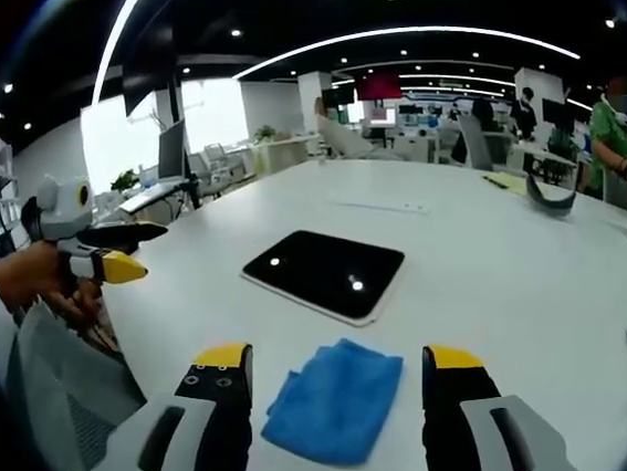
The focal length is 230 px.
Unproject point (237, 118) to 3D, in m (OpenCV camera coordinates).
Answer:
(-1.805, -2.732, 4.765)

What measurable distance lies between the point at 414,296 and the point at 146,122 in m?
5.042

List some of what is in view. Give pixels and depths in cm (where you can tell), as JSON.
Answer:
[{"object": "mirror", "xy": [325, 273]}, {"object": "white table", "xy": [511, 271], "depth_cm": 26.6}, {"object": "blue cloth", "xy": [334, 401], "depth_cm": 15.7}]

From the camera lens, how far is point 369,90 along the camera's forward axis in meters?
2.526

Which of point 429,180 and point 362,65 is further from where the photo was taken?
point 362,65

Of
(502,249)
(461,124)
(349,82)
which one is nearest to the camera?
(502,249)

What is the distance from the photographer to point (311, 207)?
24.01 inches

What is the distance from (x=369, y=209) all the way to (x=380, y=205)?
0.129 ft

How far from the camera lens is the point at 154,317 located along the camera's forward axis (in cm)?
29.7

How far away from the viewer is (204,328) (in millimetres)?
274

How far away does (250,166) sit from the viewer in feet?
13.686

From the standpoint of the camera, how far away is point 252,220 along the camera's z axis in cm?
58.9

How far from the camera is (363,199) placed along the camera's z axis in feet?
2.016

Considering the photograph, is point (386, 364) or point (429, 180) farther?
point (429, 180)

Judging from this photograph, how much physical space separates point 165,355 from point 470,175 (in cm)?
104.5

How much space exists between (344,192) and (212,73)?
5286 millimetres

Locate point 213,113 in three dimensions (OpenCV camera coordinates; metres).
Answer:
(-2.211, -2.694, 4.291)

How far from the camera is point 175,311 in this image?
0.310 m
